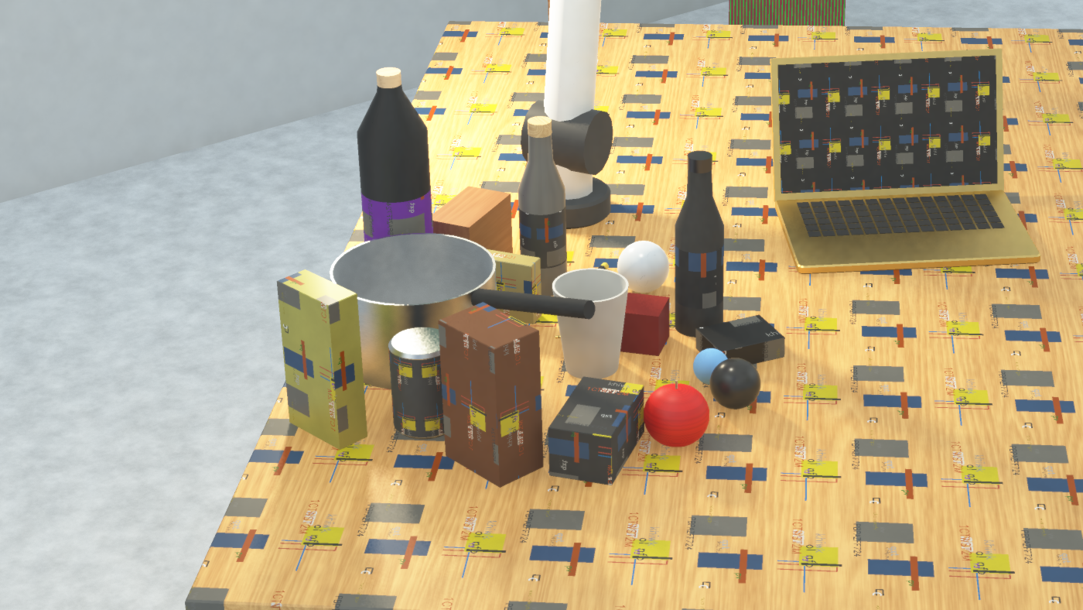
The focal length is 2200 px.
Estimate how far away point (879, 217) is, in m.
2.992
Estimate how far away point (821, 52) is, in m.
3.603
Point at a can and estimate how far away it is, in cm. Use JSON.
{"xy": [416, 383], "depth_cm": 248.3}
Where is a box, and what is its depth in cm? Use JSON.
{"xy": [322, 358], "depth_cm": 246.4}
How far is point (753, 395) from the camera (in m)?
2.537
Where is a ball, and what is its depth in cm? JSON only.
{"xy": [735, 383], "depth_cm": 252.6}
